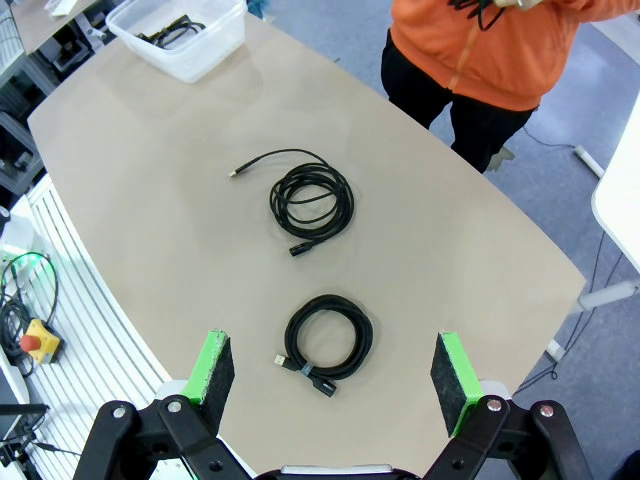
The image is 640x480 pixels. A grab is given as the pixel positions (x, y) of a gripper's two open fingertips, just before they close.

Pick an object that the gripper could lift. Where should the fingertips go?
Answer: [[282, 375], [310, 352]]

